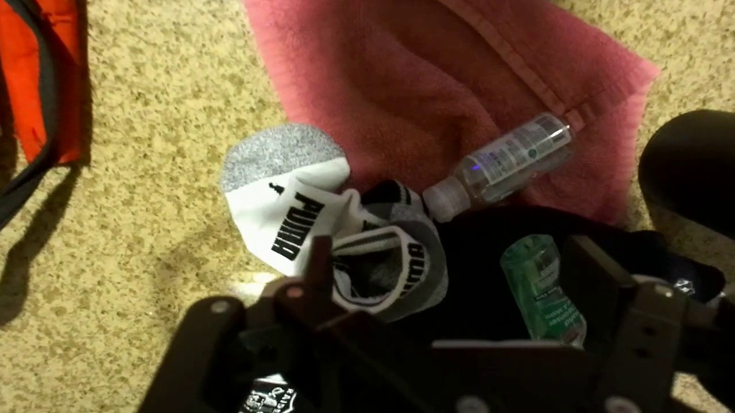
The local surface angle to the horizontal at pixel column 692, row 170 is 90 deg.
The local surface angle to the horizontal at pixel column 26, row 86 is 13 deg.
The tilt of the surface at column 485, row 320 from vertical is 87 deg.
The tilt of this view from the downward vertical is 20 deg.
